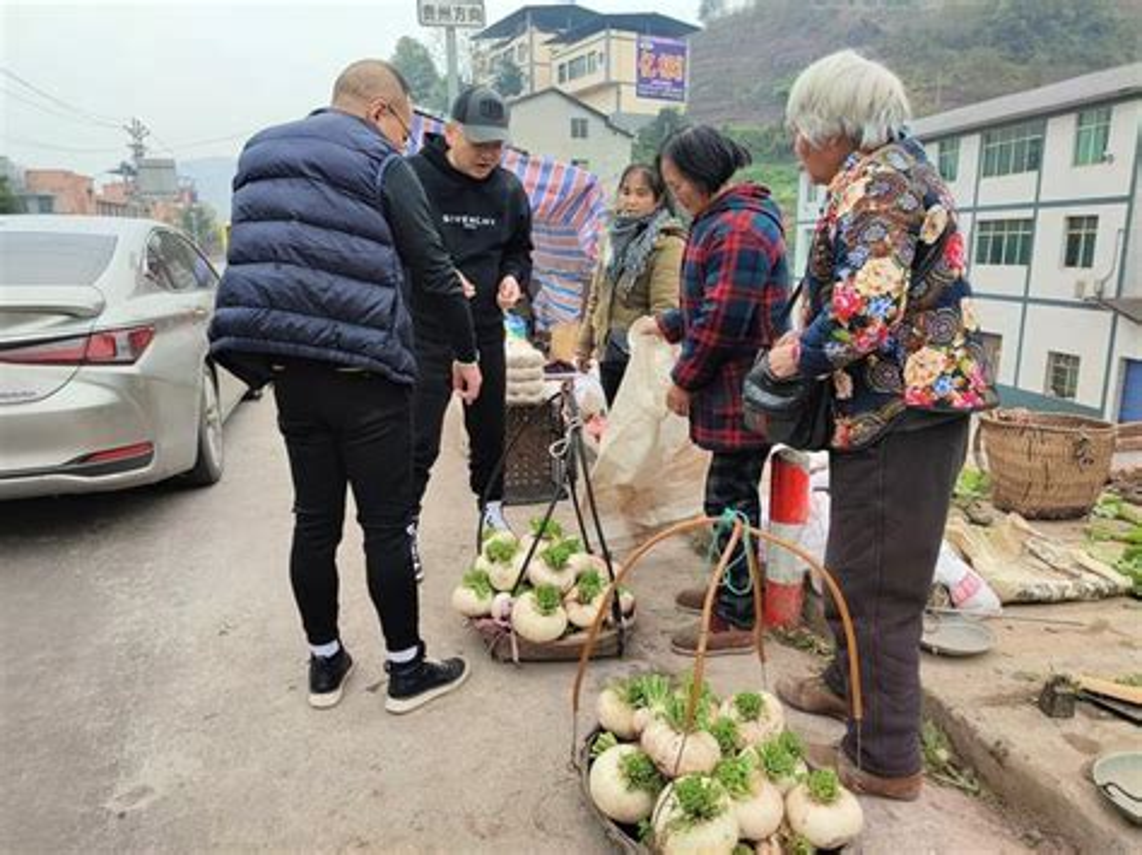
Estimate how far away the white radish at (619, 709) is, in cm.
206.2
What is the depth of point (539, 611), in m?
2.709
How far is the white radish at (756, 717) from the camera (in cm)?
201.5
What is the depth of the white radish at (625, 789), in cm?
185.3
